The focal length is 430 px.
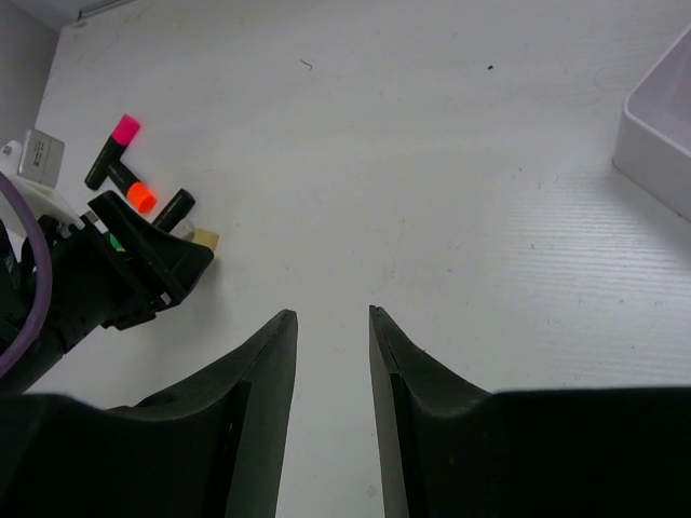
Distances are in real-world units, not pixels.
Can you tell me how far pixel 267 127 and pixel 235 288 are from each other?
0.546 feet

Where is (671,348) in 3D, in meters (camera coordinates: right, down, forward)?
(0.194, 0.052, 0.253)

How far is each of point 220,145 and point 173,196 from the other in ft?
0.266

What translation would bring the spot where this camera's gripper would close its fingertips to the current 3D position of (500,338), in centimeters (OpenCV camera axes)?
(11.2, 3.4, 14.7)

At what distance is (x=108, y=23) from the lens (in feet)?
2.031

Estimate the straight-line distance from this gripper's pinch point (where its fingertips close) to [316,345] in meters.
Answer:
0.217

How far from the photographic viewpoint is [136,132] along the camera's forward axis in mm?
532

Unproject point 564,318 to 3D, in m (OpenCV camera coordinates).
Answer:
(0.144, 0.038, 0.281)

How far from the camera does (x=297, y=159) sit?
0.409m

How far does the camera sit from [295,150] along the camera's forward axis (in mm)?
412

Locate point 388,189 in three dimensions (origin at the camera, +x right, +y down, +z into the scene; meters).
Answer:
(0.034, -0.061, 0.359)

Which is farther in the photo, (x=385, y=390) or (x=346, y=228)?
(x=346, y=228)

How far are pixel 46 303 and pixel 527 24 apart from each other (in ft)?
1.283

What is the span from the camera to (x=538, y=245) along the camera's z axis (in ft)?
0.976

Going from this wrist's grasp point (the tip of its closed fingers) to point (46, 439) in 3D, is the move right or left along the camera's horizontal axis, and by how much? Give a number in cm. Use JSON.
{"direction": "left", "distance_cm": 1.8}

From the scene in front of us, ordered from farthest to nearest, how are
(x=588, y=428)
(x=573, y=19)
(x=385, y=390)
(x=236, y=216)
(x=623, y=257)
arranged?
(x=236, y=216)
(x=573, y=19)
(x=623, y=257)
(x=385, y=390)
(x=588, y=428)

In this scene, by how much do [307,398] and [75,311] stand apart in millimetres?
183

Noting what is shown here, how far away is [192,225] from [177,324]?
0.343 feet

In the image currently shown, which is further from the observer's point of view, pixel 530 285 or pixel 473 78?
pixel 473 78

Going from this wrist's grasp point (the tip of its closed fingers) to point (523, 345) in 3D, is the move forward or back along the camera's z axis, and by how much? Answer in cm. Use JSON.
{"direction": "forward", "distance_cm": 14.0}

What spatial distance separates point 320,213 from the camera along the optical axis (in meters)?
0.384

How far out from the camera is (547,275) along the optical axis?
291mm

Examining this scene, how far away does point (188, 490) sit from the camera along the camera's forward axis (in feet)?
0.185

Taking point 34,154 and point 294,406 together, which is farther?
point 294,406

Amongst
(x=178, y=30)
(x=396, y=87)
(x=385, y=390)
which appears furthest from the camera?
(x=178, y=30)

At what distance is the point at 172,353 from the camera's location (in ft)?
1.408

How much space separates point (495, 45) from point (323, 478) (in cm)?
37.2
